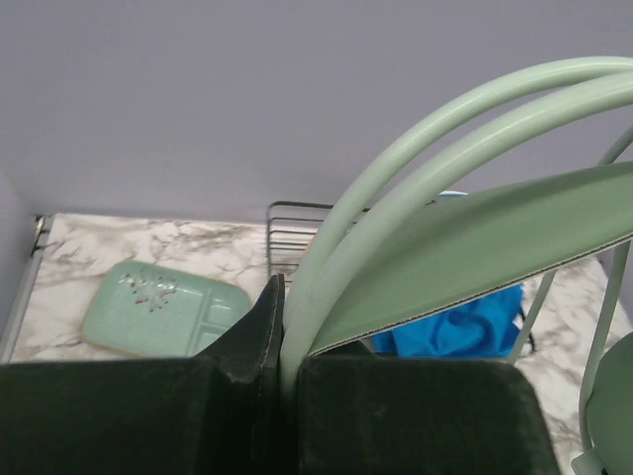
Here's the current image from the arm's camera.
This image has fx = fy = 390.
The picture puts the spot at (x=357, y=31) at a depth of 408 millimetres.
Of the spot at (x=34, y=162) and the spot at (x=617, y=169), the lower depth value goes to the spot at (x=617, y=169).
From the lens, the spot at (x=457, y=255) is about 86 millimetres away.
The estimated distance from the spot at (x=457, y=255) to the spot at (x=617, y=169) is 43 millimetres.
In terms of distance to the camera, between the spot at (x=201, y=49) and the spot at (x=356, y=261) the larger belongs to the spot at (x=201, y=49).
